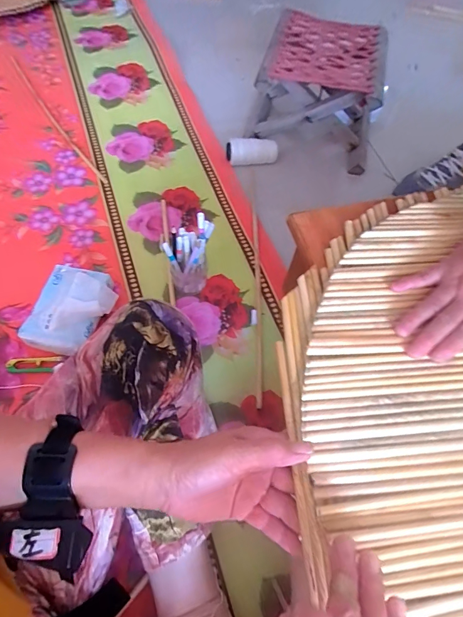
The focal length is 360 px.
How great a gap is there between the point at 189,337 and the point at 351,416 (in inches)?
8.81

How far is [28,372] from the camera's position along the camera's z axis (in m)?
0.55

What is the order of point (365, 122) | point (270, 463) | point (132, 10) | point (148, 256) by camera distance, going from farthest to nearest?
1. point (132, 10)
2. point (365, 122)
3. point (148, 256)
4. point (270, 463)

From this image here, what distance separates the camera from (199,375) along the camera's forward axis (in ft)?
1.54

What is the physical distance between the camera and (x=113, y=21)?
1113 mm

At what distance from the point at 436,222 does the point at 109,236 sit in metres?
0.54

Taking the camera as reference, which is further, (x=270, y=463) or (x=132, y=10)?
(x=132, y=10)

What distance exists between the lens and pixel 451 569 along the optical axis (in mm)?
265

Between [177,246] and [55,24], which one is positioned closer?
[177,246]

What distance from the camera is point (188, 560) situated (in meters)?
0.42

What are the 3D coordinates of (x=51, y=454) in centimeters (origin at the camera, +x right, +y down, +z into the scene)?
(-14.0, 11.4, 28.3)

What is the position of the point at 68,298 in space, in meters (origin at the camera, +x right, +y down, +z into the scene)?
(-0.255, -0.015, 0.570)

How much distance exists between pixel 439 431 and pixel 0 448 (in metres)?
0.36

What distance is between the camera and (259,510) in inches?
12.42

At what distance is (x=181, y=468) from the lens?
282 mm

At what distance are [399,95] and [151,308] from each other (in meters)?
1.18

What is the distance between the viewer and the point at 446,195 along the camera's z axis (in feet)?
1.47

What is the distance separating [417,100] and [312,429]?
1271 mm

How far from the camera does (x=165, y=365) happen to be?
1.391ft

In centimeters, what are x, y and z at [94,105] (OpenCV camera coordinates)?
(-33.5, -49.7, 88.9)

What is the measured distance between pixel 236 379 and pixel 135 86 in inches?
32.71

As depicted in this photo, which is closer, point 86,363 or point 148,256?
point 86,363

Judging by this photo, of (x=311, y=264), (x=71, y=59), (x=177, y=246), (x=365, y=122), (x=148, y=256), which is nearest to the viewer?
(x=311, y=264)
